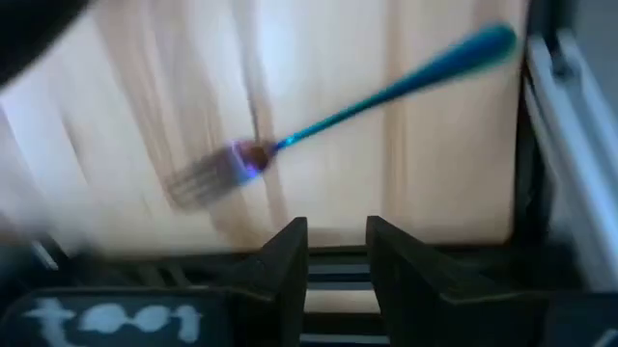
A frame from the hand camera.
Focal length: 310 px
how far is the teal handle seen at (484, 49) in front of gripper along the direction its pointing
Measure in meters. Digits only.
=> 0.096
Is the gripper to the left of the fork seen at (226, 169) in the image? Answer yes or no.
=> No.
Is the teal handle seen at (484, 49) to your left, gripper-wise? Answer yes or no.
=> No.
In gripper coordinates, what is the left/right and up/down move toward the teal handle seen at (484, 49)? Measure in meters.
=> right: 0.089, up: 0.063
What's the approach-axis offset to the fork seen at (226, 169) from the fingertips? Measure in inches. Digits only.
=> 4.2
